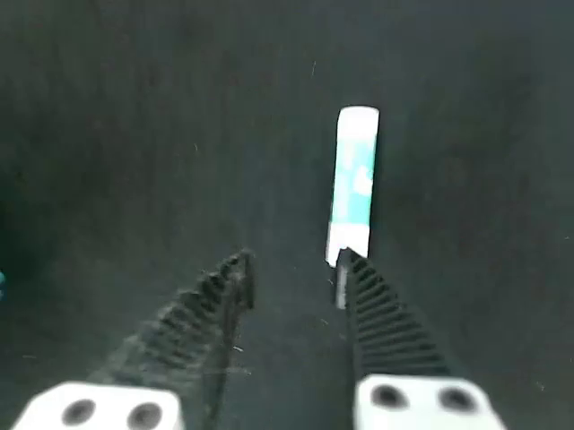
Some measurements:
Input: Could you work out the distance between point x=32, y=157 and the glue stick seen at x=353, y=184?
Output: around 157 millimeters
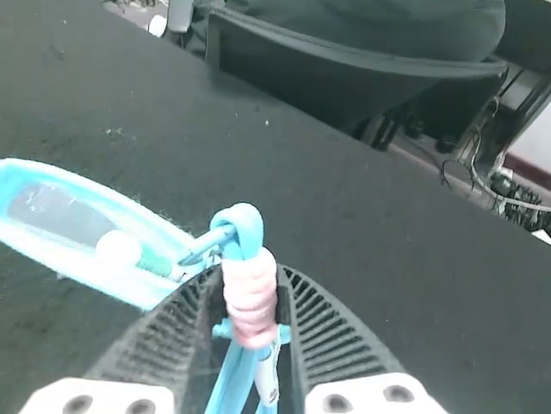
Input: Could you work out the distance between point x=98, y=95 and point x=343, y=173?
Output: around 307 millimeters
